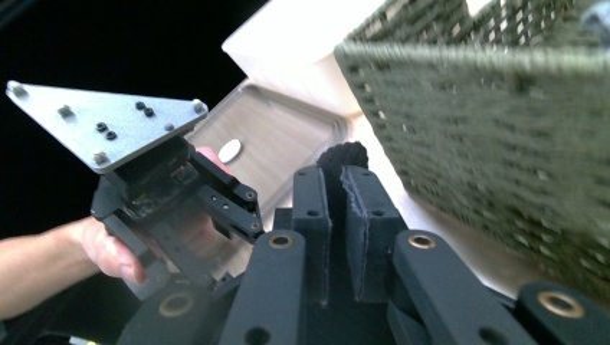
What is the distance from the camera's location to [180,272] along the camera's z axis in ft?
0.592

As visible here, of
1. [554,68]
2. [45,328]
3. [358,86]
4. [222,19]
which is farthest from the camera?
[222,19]

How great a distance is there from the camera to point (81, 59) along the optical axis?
40.74 inches

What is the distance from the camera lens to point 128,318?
450 mm

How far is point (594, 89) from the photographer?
74 mm

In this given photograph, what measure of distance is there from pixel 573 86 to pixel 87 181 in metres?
1.401

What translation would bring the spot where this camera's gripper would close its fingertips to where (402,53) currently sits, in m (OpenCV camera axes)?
(0.028, -0.051, 0.006)

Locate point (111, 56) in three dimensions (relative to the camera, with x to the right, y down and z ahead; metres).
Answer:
(-0.670, -0.399, 1.078)

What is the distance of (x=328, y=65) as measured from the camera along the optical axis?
0.873 feet

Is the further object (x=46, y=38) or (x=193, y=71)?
(x=193, y=71)

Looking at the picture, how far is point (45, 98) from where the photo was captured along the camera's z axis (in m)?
0.163

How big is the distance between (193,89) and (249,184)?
106.1 cm

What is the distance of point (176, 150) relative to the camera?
198mm

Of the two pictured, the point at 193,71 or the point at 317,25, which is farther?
the point at 193,71

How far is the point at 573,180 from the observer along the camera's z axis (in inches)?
3.93

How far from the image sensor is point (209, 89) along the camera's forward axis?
1299 millimetres

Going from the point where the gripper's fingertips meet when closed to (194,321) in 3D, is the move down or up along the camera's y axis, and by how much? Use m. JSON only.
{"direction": "down", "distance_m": 0.017}

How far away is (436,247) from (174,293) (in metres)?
0.052

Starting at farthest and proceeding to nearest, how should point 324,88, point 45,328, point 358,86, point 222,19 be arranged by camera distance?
1. point 222,19
2. point 45,328
3. point 324,88
4. point 358,86

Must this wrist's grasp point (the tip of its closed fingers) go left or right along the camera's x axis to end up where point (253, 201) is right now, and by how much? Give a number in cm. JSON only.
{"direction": "left", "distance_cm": 4.3}

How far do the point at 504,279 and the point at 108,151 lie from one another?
0.209 m

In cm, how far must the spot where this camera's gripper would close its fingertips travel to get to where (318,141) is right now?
20.9

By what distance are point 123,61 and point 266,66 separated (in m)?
0.977

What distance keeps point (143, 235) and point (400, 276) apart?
170mm

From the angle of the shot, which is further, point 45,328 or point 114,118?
point 45,328

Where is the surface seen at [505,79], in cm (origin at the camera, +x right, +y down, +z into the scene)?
(5.9, -2.7, 9.1)

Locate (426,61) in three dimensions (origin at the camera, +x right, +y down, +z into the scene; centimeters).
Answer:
(4.3, -3.9, 10.9)
